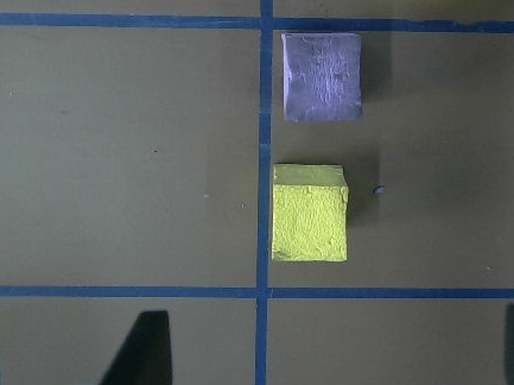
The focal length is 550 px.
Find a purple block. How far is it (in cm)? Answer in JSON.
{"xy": [322, 62], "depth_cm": 39.7}
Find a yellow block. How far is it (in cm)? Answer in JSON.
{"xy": [309, 191], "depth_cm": 41.3}
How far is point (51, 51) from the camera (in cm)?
44.9
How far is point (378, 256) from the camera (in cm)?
48.9
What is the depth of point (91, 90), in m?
0.455
